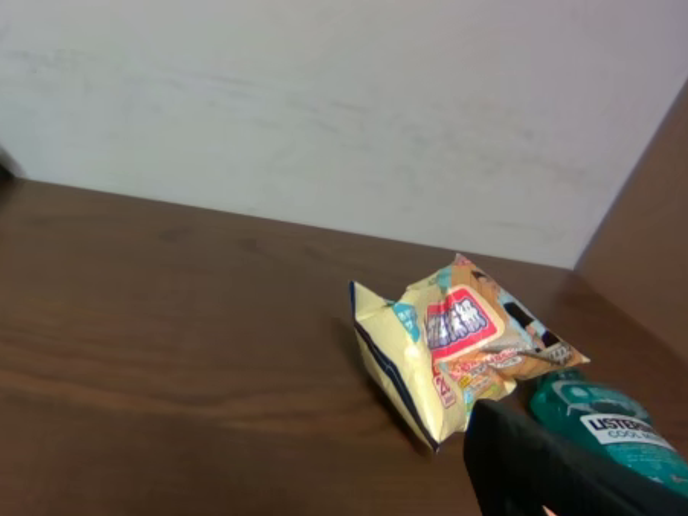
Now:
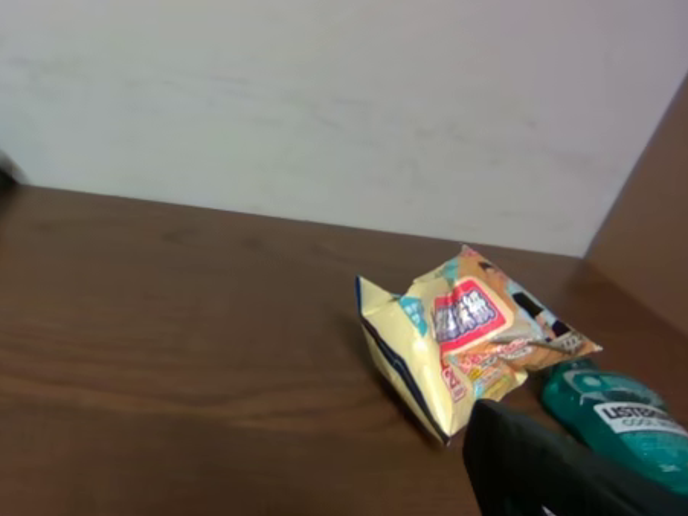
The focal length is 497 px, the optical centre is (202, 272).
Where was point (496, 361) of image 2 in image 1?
[486, 369]
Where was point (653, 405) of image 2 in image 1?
[638, 417]
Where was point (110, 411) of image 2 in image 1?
[102, 408]
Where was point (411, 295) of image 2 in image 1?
[404, 302]
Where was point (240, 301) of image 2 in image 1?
[234, 302]
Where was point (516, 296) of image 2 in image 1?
[507, 306]
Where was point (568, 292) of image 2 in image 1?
[558, 303]
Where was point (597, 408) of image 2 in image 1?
[583, 419]
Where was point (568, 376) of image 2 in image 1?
[556, 386]
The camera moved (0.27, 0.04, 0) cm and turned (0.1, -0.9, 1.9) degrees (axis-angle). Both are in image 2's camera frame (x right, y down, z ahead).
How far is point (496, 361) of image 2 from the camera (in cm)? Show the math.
Same point in image 1: (486, 369)
Lens distortion: small
With the camera's turn undone = (486, 369) rotated by (-0.1, 0.9, -1.9) degrees = (500, 361)
Parallax in x = 500 - 496 = 4 px, too small to triangulate
Depth by eye ≈ 37.3 cm
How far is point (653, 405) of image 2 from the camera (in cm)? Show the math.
Same point in image 1: (638, 417)
Lens distortion: small
With the camera's turn undone = (638, 417) rotated by (-0.1, 0.9, -1.9) degrees = (657, 405)
Parallax in x = 657 - 653 = 4 px, too small to triangulate
Depth by eye ≈ 34.3 cm
